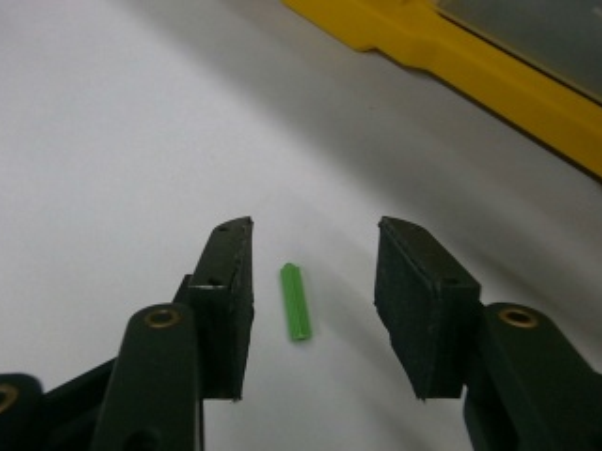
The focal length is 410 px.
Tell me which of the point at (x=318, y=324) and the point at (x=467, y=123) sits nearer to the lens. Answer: The point at (x=318, y=324)
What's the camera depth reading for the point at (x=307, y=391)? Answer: Approx. 12.4 cm
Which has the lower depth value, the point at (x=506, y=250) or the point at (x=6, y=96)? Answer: The point at (x=506, y=250)
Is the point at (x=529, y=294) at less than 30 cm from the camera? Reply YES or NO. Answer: YES
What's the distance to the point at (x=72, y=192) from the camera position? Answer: Approx. 15.3 cm
